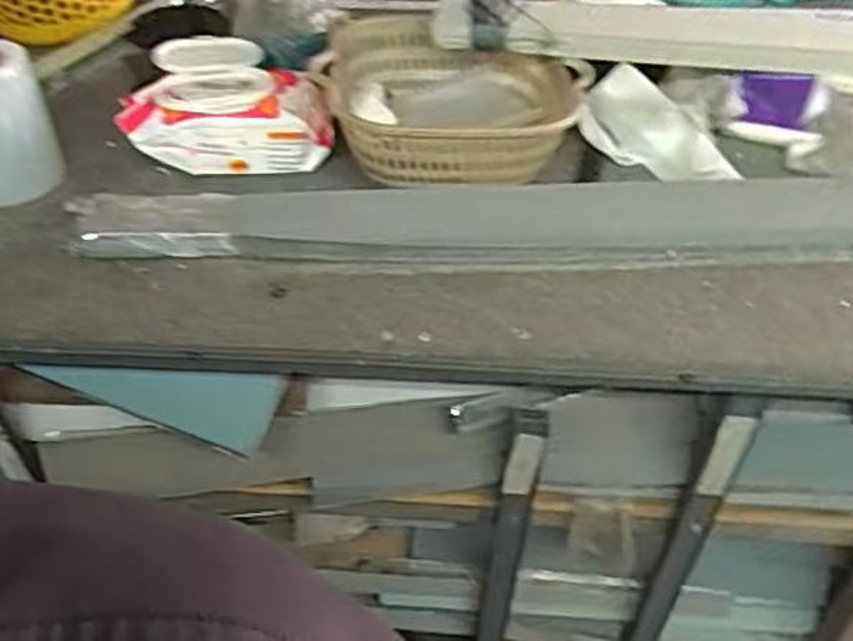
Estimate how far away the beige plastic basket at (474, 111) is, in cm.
66.5
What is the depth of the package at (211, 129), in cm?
68.1
